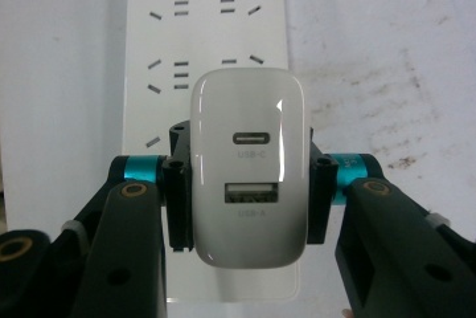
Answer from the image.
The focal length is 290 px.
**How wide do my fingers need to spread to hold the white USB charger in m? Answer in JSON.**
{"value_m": 0.035}

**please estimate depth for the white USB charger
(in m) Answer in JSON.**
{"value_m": 0.086}

